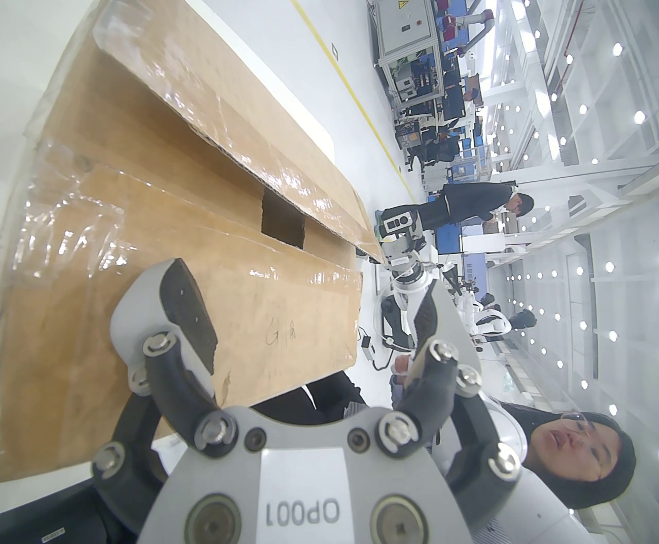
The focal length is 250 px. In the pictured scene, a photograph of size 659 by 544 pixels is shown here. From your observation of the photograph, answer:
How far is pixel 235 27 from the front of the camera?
4.014 ft

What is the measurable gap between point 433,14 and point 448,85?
1.191 meters

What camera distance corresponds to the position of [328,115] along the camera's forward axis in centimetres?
215.3

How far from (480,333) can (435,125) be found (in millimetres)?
4291

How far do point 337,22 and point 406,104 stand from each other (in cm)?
240.7

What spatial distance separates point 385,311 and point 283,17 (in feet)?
9.660

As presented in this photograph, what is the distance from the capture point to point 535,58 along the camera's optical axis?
5.255m

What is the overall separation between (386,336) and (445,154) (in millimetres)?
5003

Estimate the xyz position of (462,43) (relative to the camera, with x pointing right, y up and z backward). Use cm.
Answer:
(234.2, 352.5, -355.8)

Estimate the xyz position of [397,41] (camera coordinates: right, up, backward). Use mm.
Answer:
(1245, 3355, -3443)

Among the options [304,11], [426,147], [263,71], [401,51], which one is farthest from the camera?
[426,147]

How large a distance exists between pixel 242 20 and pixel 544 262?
30.676 ft

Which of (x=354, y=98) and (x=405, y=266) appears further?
(x=354, y=98)

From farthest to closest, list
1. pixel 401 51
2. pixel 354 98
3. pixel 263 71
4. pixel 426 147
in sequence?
pixel 426 147 → pixel 401 51 → pixel 354 98 → pixel 263 71

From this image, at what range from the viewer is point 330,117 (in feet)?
7.177

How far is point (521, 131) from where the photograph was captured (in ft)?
21.168

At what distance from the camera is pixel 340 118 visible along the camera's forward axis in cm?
239.1

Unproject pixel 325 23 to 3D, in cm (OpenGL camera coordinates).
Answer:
(12.0, 233.2, -221.1)

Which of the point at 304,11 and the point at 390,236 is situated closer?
the point at 390,236

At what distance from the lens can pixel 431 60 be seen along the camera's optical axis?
3.694 metres

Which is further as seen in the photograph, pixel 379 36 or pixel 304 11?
pixel 379 36

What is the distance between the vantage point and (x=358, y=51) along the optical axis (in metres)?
3.020

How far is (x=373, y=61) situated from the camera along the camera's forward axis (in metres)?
3.572
